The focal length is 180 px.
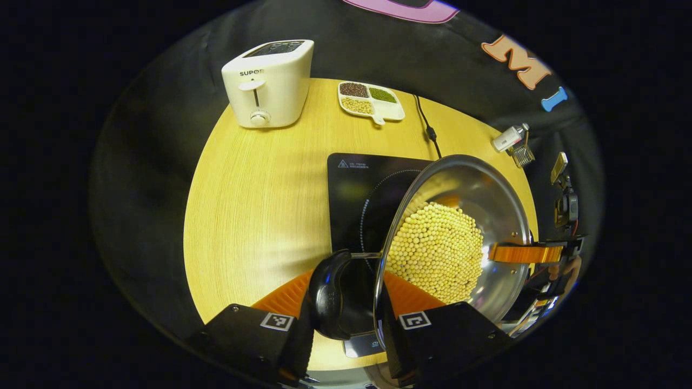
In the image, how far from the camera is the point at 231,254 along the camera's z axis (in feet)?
0.521

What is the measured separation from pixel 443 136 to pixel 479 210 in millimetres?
175

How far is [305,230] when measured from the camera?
7.26 inches

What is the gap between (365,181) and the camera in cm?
19.6

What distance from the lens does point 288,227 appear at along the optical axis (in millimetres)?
183

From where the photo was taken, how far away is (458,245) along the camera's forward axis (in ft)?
0.567

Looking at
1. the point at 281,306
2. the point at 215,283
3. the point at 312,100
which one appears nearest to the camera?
the point at 281,306

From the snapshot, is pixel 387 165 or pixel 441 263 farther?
pixel 387 165

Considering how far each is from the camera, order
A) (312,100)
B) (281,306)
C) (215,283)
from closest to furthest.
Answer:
1. (281,306)
2. (215,283)
3. (312,100)

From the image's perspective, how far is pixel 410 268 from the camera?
0.154 meters

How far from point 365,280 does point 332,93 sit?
1.069 feet

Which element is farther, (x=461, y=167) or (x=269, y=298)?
(x=461, y=167)

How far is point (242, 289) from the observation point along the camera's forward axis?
5.80 inches

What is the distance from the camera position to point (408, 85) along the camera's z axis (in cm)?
30.5

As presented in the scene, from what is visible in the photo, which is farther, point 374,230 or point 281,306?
point 374,230

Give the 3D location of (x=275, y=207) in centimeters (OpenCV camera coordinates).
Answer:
(-8.2, 1.2, 18.7)

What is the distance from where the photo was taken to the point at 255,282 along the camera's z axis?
154mm

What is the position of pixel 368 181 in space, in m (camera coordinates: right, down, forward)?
(0.025, -0.023, 0.197)

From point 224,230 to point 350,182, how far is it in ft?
0.545

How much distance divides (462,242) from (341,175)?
6.99 inches

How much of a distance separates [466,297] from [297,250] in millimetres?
229

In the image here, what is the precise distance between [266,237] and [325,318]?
0.409 ft

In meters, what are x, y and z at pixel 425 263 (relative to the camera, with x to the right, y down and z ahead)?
(0.084, 0.079, 0.159)
